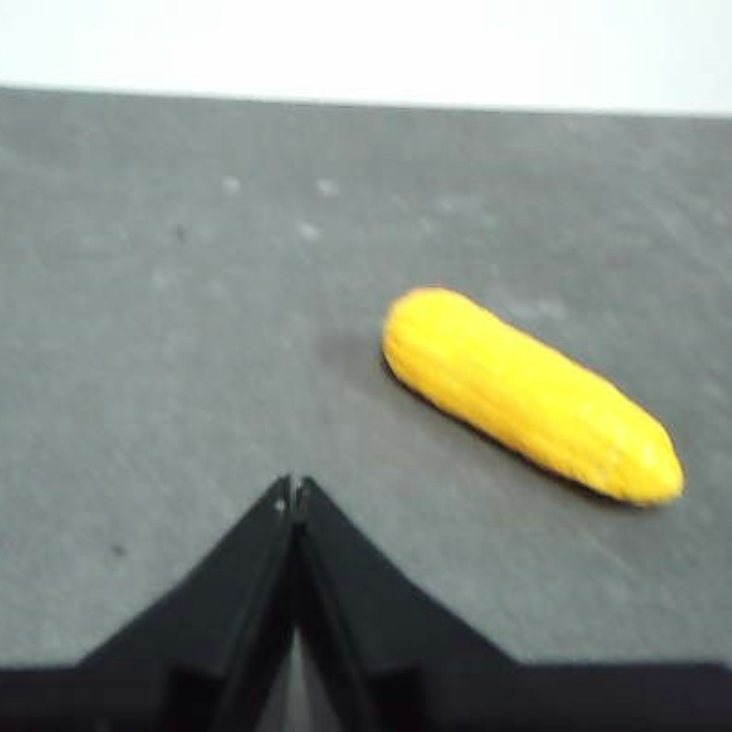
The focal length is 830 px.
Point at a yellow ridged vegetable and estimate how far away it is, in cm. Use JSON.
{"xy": [465, 359], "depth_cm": 33.4}
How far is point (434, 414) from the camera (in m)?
0.355
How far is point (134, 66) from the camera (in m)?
0.701
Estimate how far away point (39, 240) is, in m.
0.470
